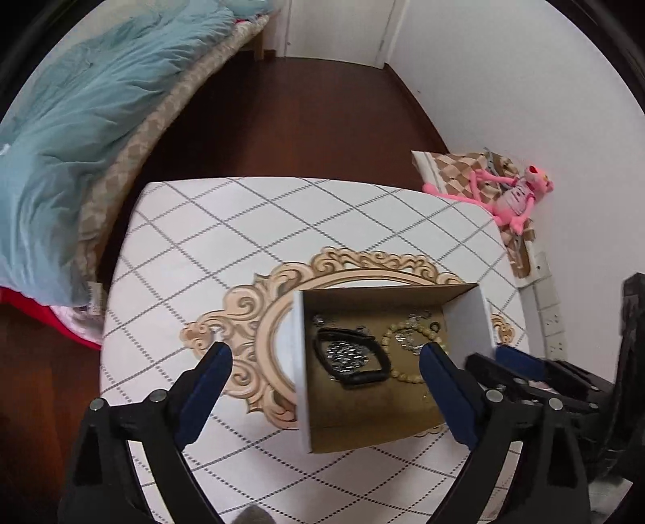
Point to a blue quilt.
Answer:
(69, 121)

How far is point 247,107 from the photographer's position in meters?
1.084

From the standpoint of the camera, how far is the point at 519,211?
561mm

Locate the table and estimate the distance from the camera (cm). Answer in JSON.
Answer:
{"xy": [194, 250], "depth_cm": 25.4}

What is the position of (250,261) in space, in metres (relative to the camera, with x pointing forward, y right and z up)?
(0.260, -0.080, 0.014)

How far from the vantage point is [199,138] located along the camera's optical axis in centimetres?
94.0

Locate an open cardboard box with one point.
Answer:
[306,387]

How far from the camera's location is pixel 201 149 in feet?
3.000

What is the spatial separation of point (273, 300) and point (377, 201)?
0.189 m

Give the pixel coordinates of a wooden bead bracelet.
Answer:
[403,377]

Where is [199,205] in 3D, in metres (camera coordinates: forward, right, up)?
(0.278, -0.159, 0.087)

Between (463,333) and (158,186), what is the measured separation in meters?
0.434

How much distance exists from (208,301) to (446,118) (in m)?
1.383

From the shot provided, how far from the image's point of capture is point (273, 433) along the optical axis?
7.68 inches

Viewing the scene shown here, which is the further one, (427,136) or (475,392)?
(427,136)

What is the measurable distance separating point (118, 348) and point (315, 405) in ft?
0.736

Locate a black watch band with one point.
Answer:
[351,357]

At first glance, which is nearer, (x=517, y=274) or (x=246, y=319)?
(x=246, y=319)

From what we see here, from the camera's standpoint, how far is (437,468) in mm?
194

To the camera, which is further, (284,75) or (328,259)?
(284,75)

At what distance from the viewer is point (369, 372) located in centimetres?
20.6

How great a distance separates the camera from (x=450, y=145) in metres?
1.021
